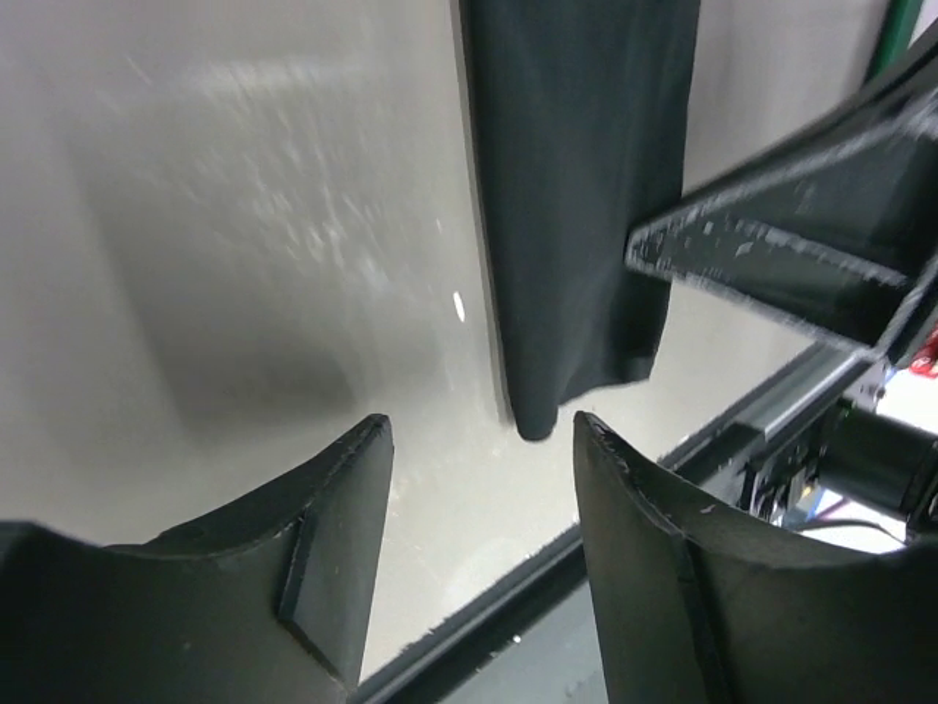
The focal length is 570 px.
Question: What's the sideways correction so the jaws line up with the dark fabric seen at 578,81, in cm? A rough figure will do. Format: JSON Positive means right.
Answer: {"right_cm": 3}

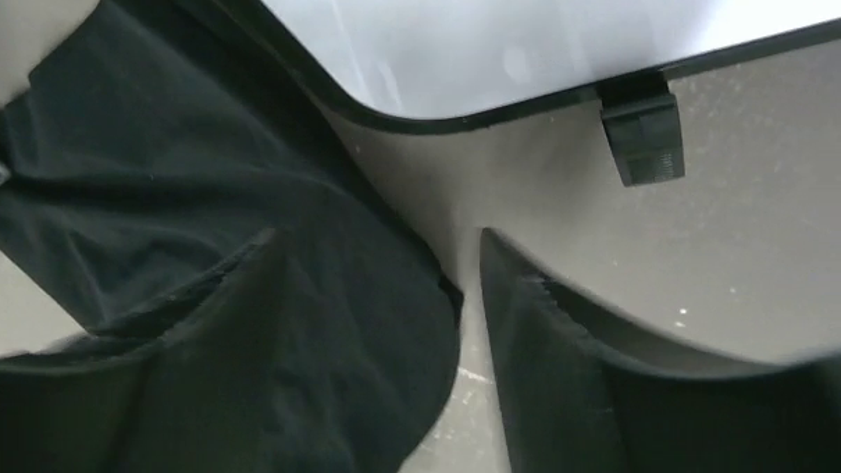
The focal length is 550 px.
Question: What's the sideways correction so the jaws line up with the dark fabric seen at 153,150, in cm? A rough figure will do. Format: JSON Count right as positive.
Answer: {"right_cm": -8}

